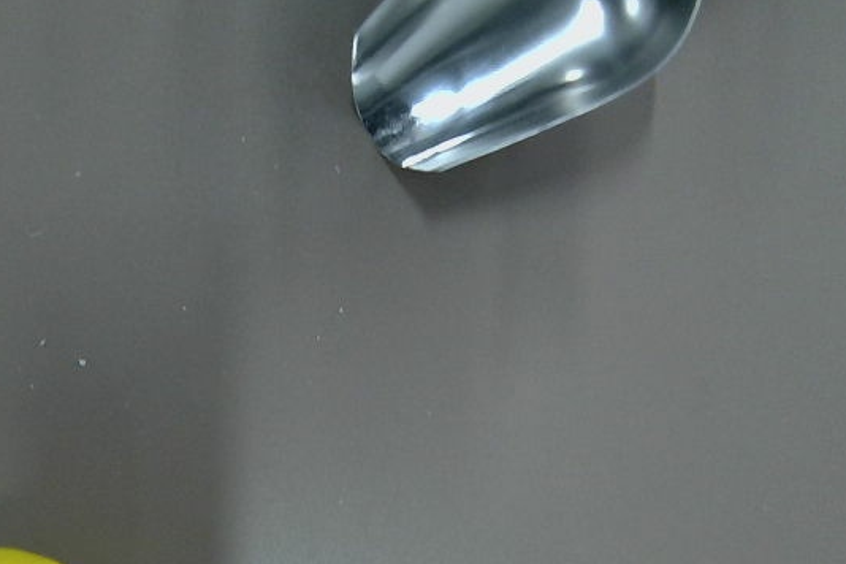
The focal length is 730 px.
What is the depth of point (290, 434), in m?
0.333
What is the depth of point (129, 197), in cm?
32.6
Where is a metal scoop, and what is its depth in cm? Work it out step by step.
Location: (463, 76)
Edges: (352, 82), (639, 82)
Size in pixels = 639 - 352 = 287 px
Real size ≈ 11.9 cm
Depth = focal length × real size / size in pixels = 730 × 11.9 / 287 = 30.3 cm
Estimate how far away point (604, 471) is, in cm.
33.8
